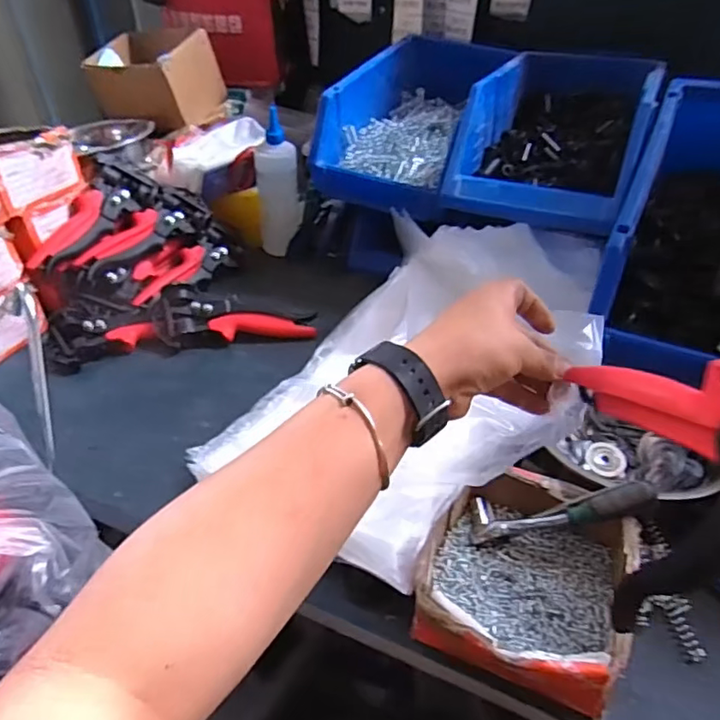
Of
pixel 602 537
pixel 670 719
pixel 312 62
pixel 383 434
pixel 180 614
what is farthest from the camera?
pixel 312 62

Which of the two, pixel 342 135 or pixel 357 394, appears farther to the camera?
pixel 342 135

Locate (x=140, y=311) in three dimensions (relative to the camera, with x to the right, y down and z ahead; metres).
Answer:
(-0.300, -0.066, 0.793)

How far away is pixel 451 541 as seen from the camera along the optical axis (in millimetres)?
479

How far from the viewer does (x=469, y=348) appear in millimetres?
329

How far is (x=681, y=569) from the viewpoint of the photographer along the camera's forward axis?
27.4 cm

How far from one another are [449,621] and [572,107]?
661mm

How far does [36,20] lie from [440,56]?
3.561ft

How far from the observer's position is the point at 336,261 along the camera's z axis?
899 mm

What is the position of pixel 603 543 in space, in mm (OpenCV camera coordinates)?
(203, 153, 472)

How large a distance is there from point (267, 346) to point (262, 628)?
516 mm

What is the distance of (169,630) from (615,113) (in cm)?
75.6

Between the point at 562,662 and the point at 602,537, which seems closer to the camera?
the point at 562,662

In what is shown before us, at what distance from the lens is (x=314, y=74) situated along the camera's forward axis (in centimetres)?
101.7

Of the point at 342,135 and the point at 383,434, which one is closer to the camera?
the point at 383,434

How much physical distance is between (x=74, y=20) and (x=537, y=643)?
5.650 feet

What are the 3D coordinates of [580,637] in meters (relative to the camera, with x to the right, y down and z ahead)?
(0.167, 0.210, 0.426)

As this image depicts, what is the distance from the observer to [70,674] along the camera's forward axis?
226mm

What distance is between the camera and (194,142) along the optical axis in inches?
34.10

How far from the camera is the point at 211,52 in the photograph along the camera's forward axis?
91.1cm

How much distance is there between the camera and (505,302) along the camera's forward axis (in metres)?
0.360

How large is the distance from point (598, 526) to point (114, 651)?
0.395 metres

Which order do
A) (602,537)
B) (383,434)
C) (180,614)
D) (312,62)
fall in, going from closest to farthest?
(180,614)
(383,434)
(602,537)
(312,62)
